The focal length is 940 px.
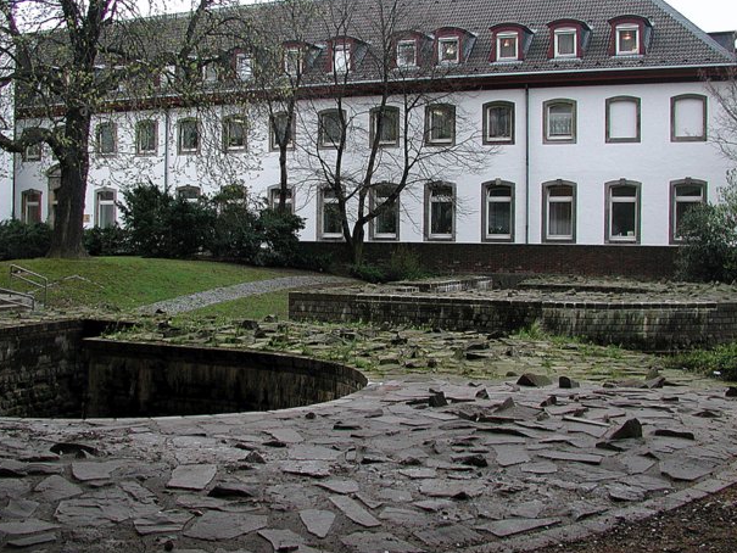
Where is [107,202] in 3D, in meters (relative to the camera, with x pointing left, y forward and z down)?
(12.40, 44.36, -3.51)

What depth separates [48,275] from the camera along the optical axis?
86.3 feet

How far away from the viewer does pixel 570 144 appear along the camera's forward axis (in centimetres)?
3701

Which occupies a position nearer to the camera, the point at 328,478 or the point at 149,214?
the point at 328,478

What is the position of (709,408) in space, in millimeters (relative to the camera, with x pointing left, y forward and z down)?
(-3285, 9105, 1272)

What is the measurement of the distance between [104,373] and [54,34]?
13.3 metres

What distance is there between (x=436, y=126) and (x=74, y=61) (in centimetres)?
1791

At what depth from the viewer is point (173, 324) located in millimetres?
15797

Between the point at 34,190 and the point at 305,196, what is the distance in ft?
44.7

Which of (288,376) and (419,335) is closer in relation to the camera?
(288,376)

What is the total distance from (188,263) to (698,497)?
89.2ft

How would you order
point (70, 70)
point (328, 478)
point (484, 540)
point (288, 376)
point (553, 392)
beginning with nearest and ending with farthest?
point (484, 540), point (328, 478), point (553, 392), point (288, 376), point (70, 70)

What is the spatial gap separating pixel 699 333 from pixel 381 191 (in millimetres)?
23655

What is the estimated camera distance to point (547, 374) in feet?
37.1

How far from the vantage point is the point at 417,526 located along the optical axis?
533 cm

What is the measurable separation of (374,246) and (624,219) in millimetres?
10295

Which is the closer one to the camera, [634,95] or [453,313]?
[453,313]

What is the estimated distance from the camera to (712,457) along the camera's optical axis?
7.05 m

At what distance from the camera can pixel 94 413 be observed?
1516 centimetres

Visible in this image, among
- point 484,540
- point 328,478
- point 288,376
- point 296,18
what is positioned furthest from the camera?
point 296,18

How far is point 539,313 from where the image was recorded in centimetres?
1650

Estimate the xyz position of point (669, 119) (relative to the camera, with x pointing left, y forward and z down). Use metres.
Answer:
(-11.39, 35.58, -5.93)

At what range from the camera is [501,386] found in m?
10.2
